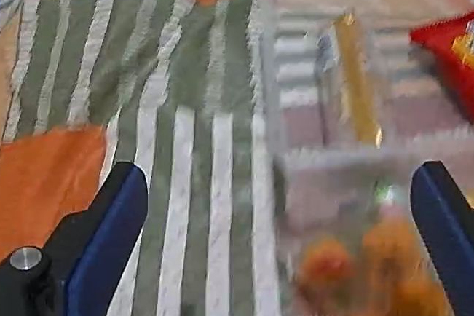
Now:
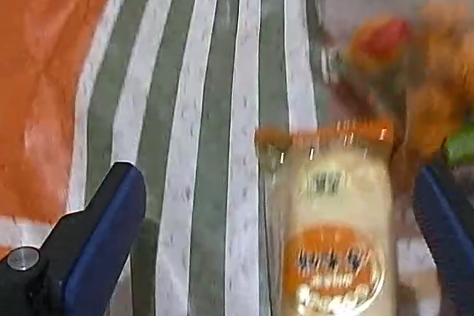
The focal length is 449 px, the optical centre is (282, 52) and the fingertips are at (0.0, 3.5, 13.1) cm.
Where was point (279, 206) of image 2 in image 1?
out of view
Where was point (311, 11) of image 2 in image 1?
[279, 200]
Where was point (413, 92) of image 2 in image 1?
[356, 315]
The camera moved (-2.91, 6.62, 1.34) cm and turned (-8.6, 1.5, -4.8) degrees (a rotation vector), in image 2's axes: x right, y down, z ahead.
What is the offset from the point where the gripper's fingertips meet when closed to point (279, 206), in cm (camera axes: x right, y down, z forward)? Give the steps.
Match in image 1: out of view, so can't triangulate
Depth: about 14.5 cm
Right of the camera: about -0.1 cm
Down from the camera: about 5.2 cm
Offset = (right, down, depth) - fingertips = (-0.1, 5.2, 14.5) - (0.0, 3.5, 13.1) = (-0.1, 1.7, 1.4) cm
Is that point where the fingertips would close? no
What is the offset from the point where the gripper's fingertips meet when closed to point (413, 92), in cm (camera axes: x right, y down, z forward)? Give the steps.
Match in image 1: (356, 315)
Lens distortion: too large to triangulate
Depth: about 15.1 cm
Right of the camera: about 4.6 cm
Down from the camera: about 1.4 cm
Offset = (right, down, depth) - fingertips = (4.6, 1.4, 15.1) - (0.0, 3.5, 13.1) = (4.6, -2.1, 2.0) cm
Is that point where the fingertips would close? no
